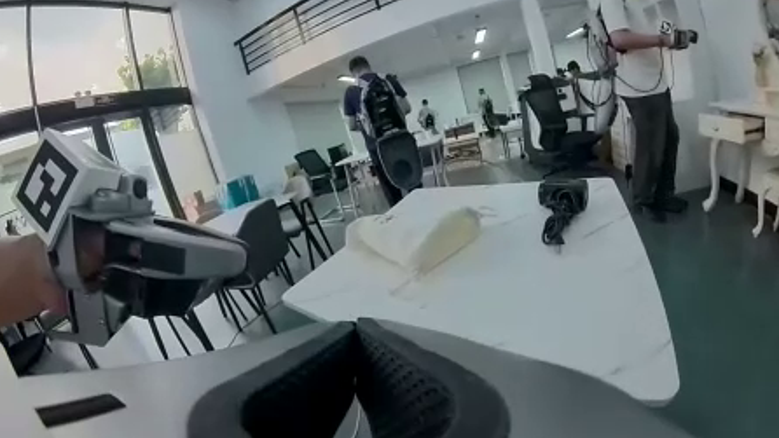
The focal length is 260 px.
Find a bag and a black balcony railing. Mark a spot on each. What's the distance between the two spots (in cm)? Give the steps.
Bag: pixel (381, 110), depth ≈ 198.2 cm
Black balcony railing: pixel (303, 21), depth ≈ 437.1 cm
Gap across the image ≈ 278.1 cm
Depth gap = 437.1 - 198.2 = 238.9 cm
Distance = sqrt(gap across the image^2 + depth gap^2) = sqrt(278.1^2 + 238.9^2) = 366.6 cm
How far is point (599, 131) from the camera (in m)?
2.324
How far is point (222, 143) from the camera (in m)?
4.637
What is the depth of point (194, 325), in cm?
107.2
